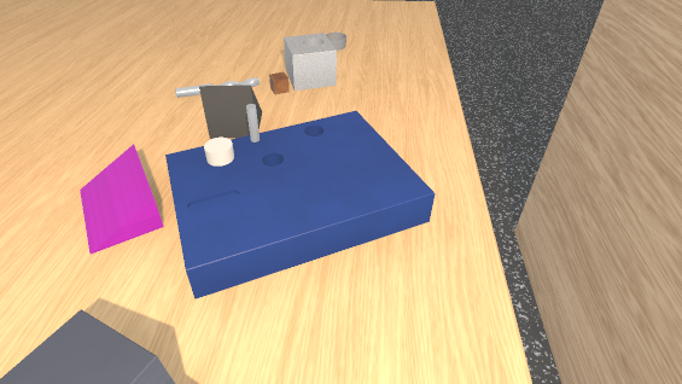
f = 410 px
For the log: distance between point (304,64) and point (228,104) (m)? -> 0.14
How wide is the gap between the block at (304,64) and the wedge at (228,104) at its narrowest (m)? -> 0.07
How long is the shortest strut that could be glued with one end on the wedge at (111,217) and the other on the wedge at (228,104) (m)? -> 0.08
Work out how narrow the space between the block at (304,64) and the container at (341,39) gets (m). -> 0.06
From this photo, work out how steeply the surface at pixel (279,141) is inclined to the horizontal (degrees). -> 0
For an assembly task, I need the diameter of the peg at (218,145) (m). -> 0.03
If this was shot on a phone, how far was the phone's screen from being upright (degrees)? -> 42
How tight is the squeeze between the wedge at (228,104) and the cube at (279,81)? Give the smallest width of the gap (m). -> 0.05
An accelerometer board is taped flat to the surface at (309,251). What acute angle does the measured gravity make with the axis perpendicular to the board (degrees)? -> 90
